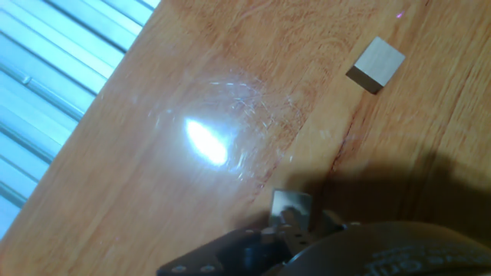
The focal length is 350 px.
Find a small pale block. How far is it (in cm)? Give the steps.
Pixel: (372, 71)
Edges: (360, 85), (391, 46)
Apparent span = sqrt((391 - 360)**2 + (85 - 46)**2) = 50 px
Actual span ~ 3.9 cm
Distance = focal length * actual span / apparent span = 350 * 3.9 / 50 = 27.3 cm
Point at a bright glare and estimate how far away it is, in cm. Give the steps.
Pixel: (210, 148)
Edges: (186, 125), (225, 161)
Apparent span = sqrt((225 - 186)**2 + (161 - 125)**2) = 53 px
Actual span ~ 4.7 cm
Distance = focal length * actual span / apparent span = 350 * 4.7 / 53 = 31.0 cm
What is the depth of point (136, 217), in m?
0.301
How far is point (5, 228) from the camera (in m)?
0.301
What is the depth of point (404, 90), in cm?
30.5
